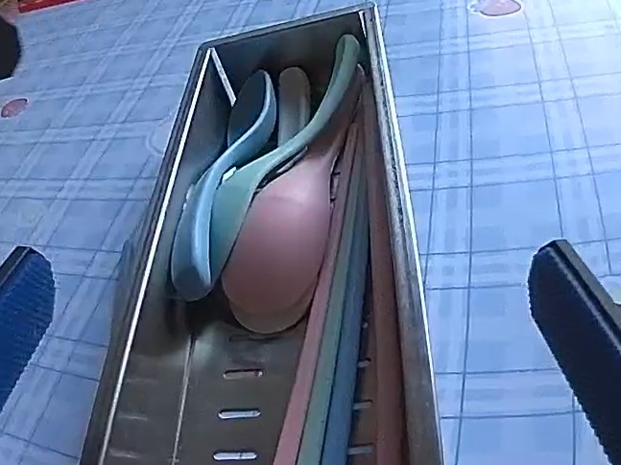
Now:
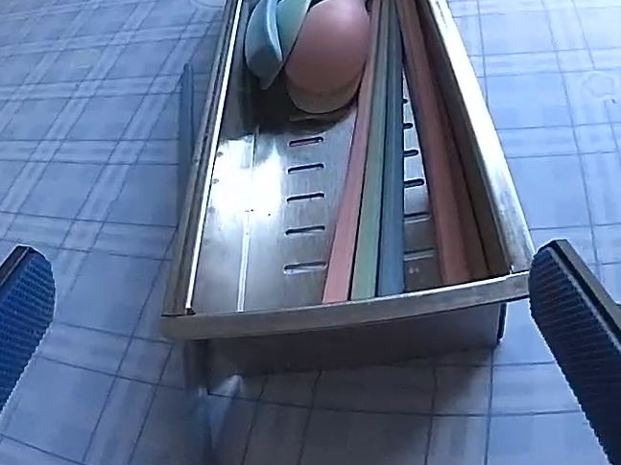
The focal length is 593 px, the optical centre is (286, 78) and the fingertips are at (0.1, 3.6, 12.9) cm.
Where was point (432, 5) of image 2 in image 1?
[394, 201]
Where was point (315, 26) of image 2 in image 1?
[259, 223]
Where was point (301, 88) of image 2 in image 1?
[239, 307]
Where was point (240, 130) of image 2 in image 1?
[165, 354]
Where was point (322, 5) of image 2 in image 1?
[272, 188]
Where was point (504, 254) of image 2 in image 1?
out of view
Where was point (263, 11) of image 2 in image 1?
[198, 200]
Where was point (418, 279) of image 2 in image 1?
out of view
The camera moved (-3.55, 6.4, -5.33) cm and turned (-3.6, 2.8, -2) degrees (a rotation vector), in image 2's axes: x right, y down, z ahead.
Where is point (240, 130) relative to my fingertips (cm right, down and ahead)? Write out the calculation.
In image 1: (165, 354)
Lens distortion: too large to triangulate
Depth by eye ~ 23.0 cm
Right of the camera = (x - centre x) * depth / focal length = (240 - 286) * 23.0 / 593 = -1.8 cm
Down from the camera = (y - centre y) * depth / focal length = (130 - 78) * 23.0 / 593 = 2.0 cm
From the fingertips = (right, down, depth) - fingertips = (-1.8, 2.0, 23.0) - (0.1, 3.6, 12.9) = (-1.9, -1.6, 10.1) cm
Between the fingers? no
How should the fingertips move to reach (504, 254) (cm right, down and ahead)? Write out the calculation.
In image 1: out of view, so can't triangulate
Depth by eye ~ 13.8 cm
Right of the camera ~ 5.5 cm
Down from the camera ~ 4.4 cm
From the fingertips = (right, down, depth) - fingertips = (5.5, 4.4, 13.8) - (0.1, 3.6, 12.9) = (5.4, 0.8, 0.9) cm
Between the fingers? no
